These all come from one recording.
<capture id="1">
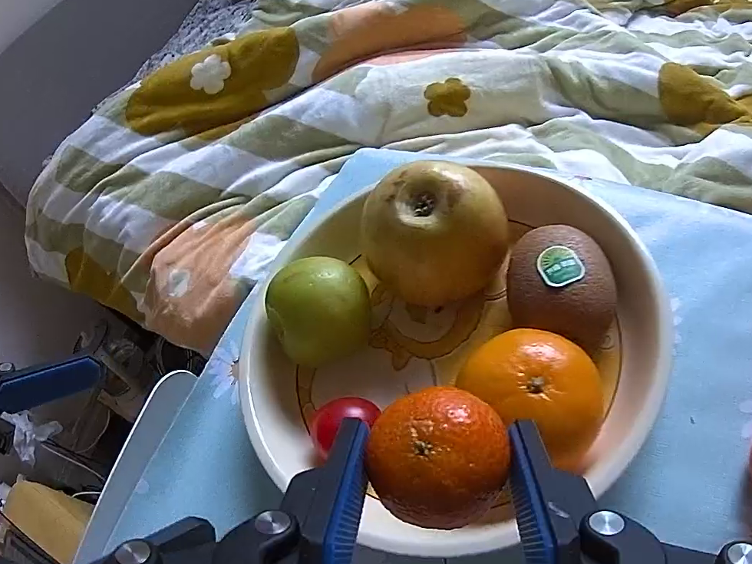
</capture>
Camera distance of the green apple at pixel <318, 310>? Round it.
20 cm
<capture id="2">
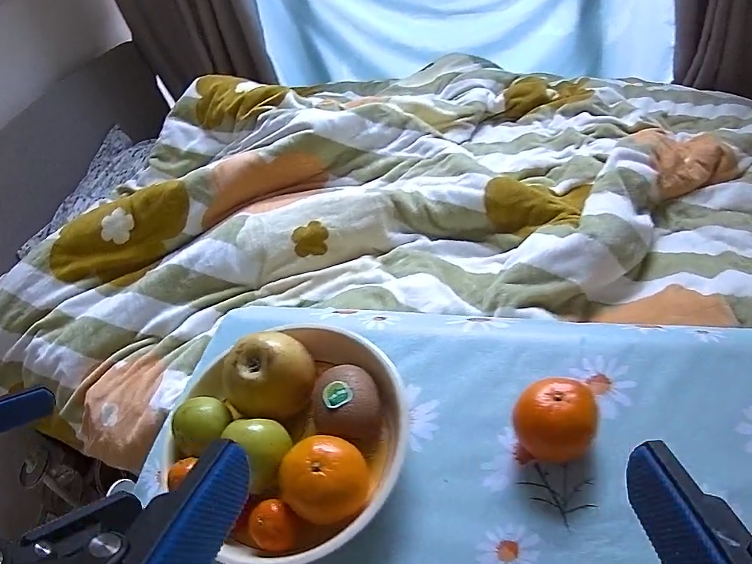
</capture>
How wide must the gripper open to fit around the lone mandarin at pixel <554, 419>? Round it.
6 cm
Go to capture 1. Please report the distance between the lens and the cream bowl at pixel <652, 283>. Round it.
19 cm
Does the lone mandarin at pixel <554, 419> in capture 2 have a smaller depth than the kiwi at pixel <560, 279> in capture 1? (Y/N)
N
